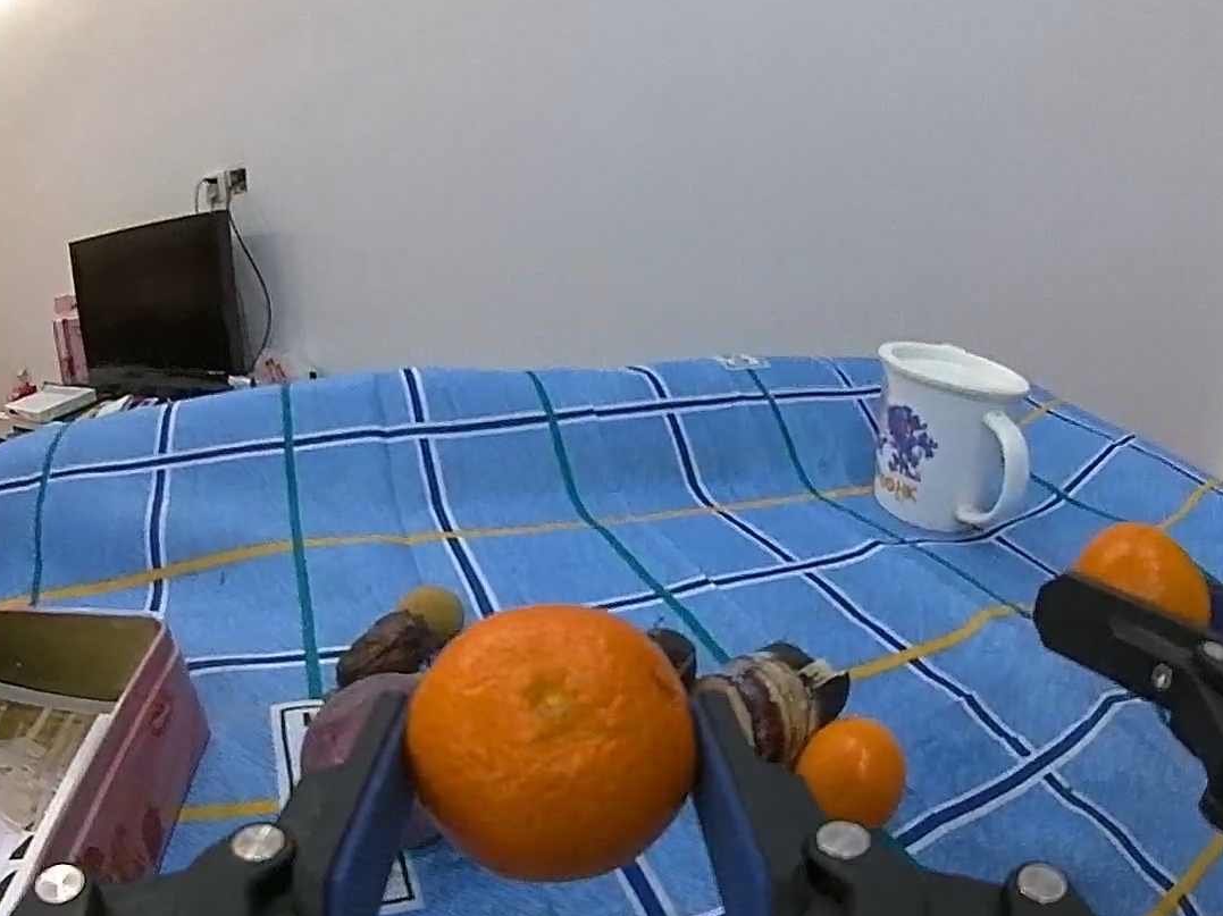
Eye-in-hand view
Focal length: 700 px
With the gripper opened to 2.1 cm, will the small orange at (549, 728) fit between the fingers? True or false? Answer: false
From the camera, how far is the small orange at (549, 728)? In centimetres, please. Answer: roughly 9.4 cm
